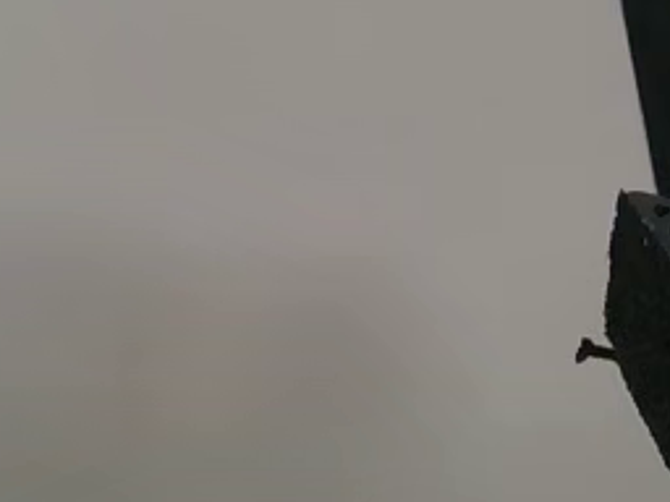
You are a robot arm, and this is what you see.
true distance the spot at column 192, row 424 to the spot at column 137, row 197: 0.086 meters
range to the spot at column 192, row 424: 0.292 meters
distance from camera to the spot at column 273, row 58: 0.380 meters
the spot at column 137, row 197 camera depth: 0.340 meters
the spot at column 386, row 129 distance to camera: 0.360 meters
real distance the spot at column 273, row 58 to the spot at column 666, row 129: 0.143 meters
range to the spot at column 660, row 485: 0.283 meters
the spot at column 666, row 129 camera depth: 0.361 meters
